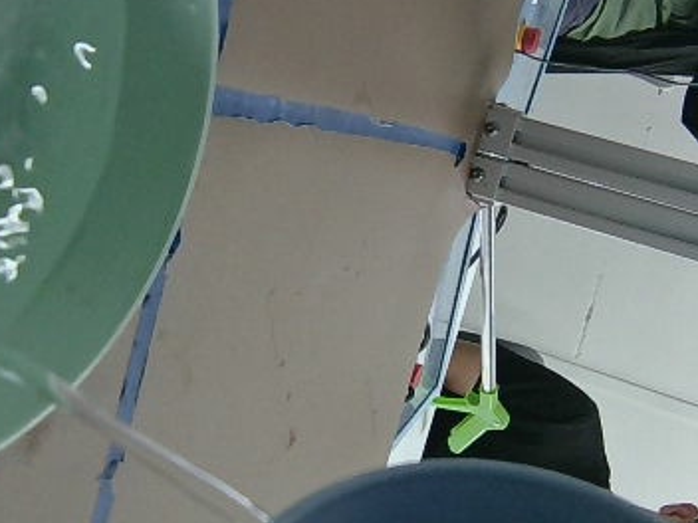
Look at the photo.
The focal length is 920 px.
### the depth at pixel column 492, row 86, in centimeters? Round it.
64 centimeters

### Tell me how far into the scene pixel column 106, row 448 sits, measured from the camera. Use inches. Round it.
12 inches

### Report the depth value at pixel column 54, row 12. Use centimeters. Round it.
19 centimeters

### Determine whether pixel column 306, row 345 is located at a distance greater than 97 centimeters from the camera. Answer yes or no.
No

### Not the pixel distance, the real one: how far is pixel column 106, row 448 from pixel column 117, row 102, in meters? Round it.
0.14 meters

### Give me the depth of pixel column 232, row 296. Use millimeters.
355 millimeters

